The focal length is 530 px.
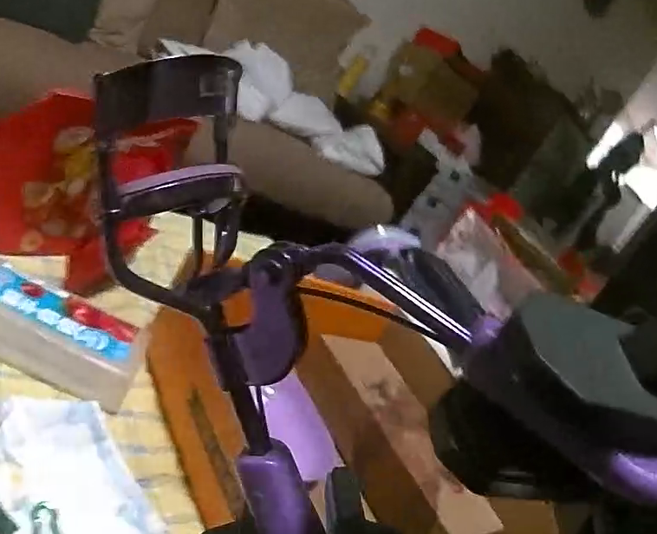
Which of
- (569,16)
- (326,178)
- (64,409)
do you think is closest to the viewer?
(64,409)

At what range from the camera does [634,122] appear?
318.0cm

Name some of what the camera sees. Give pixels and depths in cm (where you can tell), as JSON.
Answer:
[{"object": "orange box", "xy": [380, 449], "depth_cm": 40.3}, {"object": "purple eyelash curler", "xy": [216, 284]}, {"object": "red packet", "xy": [51, 180], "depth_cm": 37.6}]

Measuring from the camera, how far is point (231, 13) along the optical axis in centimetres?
145.3

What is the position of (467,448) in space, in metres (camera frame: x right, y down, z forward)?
(0.018, 0.023, 0.065)

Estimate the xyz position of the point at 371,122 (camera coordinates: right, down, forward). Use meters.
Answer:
(0.141, -0.471, 1.693)

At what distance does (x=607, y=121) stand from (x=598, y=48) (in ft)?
1.729

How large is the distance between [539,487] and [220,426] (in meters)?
0.249

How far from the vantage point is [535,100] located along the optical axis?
8.073 feet

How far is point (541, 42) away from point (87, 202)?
108.38 inches

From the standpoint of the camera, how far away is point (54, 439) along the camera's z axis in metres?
0.265

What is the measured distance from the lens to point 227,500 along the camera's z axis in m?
0.274

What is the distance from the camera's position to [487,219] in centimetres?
67.6

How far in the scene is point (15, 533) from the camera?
21.0cm

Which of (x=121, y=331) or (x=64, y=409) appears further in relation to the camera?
(x=121, y=331)

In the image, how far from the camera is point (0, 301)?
29.1 cm

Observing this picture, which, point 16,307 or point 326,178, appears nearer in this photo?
point 16,307

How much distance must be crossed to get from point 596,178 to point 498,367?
330.0 centimetres
